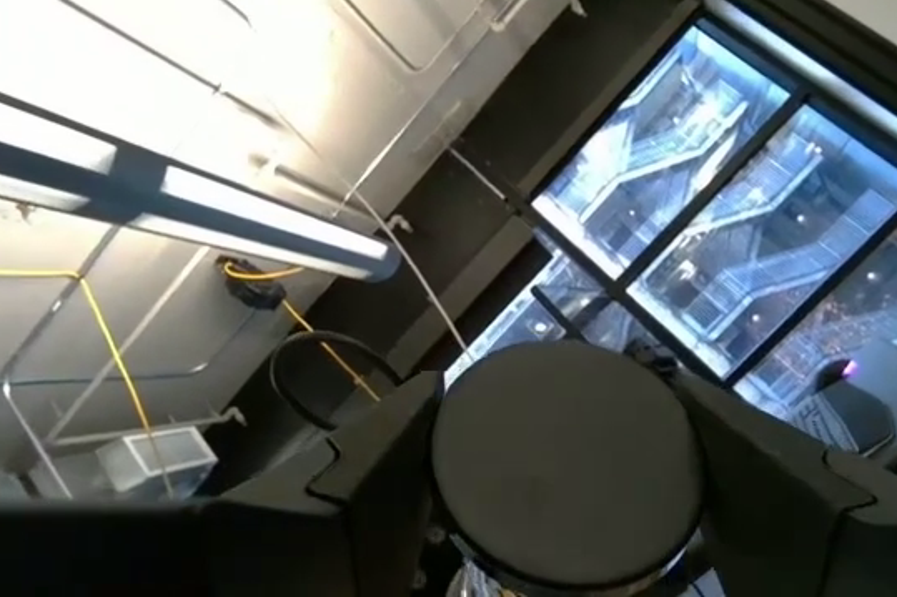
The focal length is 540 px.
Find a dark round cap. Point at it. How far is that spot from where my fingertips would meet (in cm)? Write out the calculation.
Where the fingertips would meet: at (555, 397), depth ≈ 11.0 cm
Dark round cap: at (564, 456), depth ≈ 8.7 cm
Forward = object depth - fingertip depth = 8.7 - 11.0 = -2.3 cm
Right of the fingertips ≈ -0.1 cm
Down from the fingertips ≈ 0.6 cm
Straight-line distance = √(forward² + right² + down²) = √((-2.3)² + (-0.1)² + 0.6²) = 2.4 cm
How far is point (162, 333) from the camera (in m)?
2.484
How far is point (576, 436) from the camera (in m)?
0.090
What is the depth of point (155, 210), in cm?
116.1
